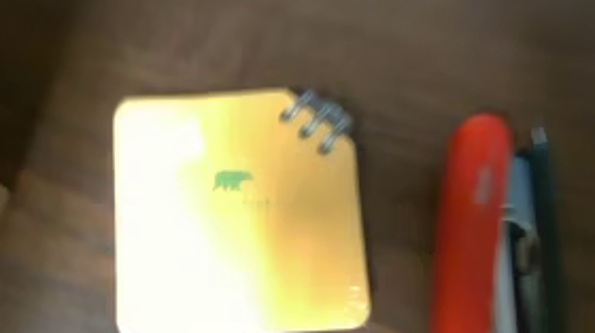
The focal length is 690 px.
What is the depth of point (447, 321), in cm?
21.3
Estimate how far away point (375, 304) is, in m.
0.23
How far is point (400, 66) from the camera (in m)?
0.25
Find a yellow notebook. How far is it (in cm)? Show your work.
Pixel: (239, 238)
Opposite edges: (116, 221), (358, 205)
Size in pixels = √((358 - 116)² + (221 - 205)²) = 243 px
Physical size ≈ 7.9 cm
Distance from the camera = focal length × physical size / size in pixels = 690 × 7.9 / 243 = 22.4 cm
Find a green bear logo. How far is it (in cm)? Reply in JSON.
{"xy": [230, 179], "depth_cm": 22.9}
